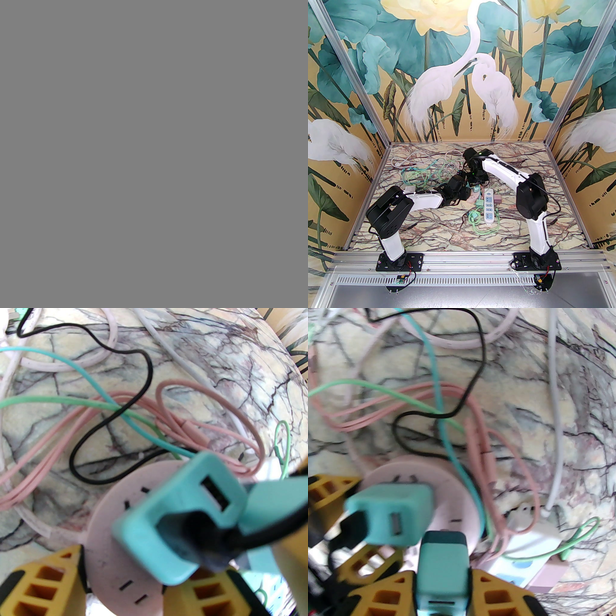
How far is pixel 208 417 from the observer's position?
0.552 ft

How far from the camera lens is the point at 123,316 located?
0.162m

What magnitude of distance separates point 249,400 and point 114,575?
218mm

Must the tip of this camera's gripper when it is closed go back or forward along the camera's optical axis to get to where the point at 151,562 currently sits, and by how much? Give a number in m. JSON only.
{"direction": "back", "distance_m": 0.044}

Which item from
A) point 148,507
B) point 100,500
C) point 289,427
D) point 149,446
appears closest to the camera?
point 148,507

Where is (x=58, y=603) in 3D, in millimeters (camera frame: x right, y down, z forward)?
(-27, 44, 44)

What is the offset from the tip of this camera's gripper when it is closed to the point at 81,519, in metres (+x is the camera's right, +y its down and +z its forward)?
(-0.024, -0.009, 0.019)

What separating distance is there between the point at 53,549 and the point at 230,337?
1.063 ft

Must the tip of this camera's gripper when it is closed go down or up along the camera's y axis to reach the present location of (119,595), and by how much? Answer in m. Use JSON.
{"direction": "down", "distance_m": 0.023}

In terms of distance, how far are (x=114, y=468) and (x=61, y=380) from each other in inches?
2.91

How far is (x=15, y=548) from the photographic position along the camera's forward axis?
89 millimetres

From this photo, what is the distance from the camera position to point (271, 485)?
2.68 inches

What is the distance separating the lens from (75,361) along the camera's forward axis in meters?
0.129

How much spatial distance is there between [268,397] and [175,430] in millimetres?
191

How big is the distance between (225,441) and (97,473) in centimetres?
11.4

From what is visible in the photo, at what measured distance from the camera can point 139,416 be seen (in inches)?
5.36

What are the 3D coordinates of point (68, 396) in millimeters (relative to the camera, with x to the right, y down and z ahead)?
(-57, -45, 123)

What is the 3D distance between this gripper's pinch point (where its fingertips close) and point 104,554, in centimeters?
0.9

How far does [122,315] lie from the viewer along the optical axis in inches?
6.37

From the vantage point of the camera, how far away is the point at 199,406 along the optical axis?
16.7cm

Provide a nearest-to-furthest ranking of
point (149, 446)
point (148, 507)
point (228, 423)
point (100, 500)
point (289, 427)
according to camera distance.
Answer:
point (148, 507)
point (100, 500)
point (149, 446)
point (228, 423)
point (289, 427)

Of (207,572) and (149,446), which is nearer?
(207,572)

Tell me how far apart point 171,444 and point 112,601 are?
10.0 centimetres

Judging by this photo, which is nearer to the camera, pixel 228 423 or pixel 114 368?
pixel 114 368

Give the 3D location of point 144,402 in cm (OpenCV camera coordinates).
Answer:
(-0.6, -4.1, 13.5)

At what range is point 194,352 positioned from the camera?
0.186 metres
